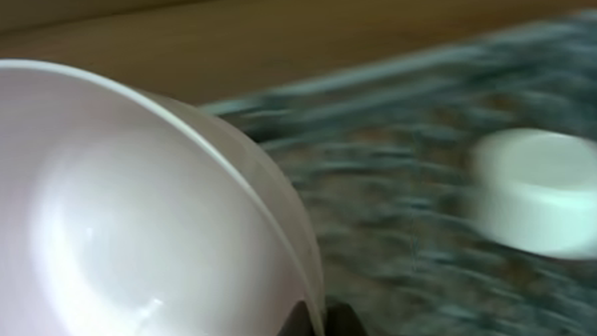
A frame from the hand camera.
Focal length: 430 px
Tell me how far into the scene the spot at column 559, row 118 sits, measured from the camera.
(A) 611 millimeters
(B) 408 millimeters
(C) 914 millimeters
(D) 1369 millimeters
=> B
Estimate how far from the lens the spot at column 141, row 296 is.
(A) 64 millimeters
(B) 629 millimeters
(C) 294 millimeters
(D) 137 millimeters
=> D
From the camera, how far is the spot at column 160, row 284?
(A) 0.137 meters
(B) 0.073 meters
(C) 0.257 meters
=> A
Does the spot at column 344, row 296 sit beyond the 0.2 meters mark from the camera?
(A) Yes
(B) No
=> A
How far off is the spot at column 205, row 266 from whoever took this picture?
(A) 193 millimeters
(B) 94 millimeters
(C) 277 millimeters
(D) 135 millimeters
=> D
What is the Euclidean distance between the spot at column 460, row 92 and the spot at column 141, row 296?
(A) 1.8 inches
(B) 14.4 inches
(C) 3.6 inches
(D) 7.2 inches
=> B
